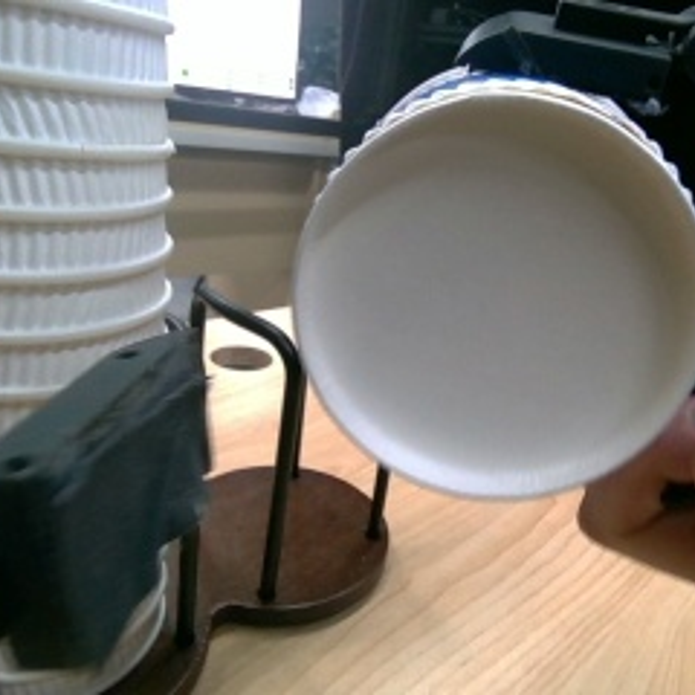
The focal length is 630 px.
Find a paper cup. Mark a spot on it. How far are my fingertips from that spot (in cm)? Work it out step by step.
Where the fingertips would meet: pixel (488, 383), depth ~ 11.2 cm
Paper cup: pixel (505, 267), depth ~ 6.9 cm
Ahead = object depth - fingertip depth = 6.9 - 11.2 = -4.3 cm
Right of the fingertips ~ -0.2 cm
Down from the fingertips ~ -1.5 cm
Total distance = sqrt(ahead**2 + right**2 + down**2) = sqrt((-4.3)**2 + (-0.2)**2 + (-1.5)**2) = 4.6 cm
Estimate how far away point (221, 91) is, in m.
1.925
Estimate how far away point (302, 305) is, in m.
0.071
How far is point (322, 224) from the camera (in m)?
0.069
